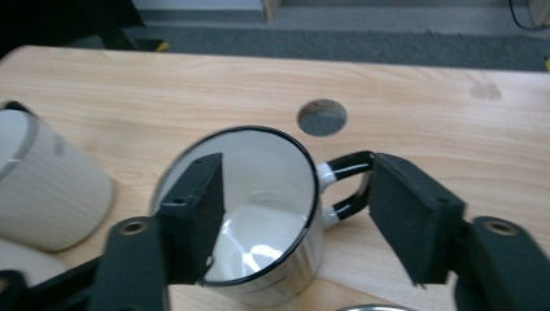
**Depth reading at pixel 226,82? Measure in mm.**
roughly 338 mm

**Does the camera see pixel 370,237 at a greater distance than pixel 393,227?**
yes

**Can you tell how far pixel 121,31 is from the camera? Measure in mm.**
roughly 1382 mm

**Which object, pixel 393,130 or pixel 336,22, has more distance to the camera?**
pixel 336,22

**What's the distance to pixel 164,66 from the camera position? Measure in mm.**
roughly 379 mm

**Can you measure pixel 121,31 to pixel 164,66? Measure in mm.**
roughly 1271 mm

